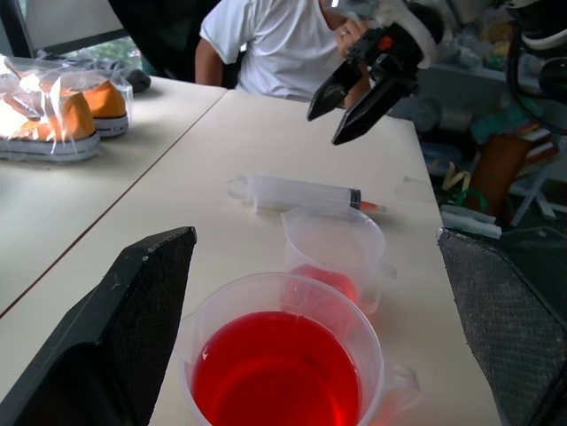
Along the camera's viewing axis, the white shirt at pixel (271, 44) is 938 mm out.
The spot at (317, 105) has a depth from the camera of 368 mm.
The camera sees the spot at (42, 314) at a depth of 262 mm.
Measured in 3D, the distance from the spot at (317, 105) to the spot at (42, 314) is 310 mm.
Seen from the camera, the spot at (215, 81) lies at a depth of 1041 mm.
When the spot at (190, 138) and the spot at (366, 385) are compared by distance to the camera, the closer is the spot at (366, 385).
